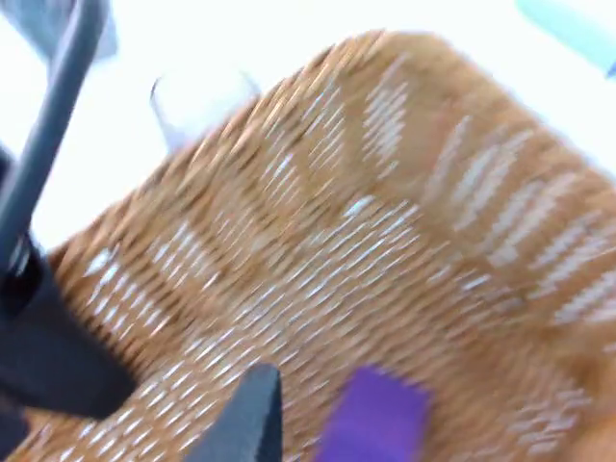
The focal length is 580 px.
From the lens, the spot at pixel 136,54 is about 478mm away.
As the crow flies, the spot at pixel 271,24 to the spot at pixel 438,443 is 354mm.
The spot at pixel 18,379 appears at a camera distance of 185mm.
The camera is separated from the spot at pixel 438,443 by 355mm.
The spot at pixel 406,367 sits 371mm from the camera.
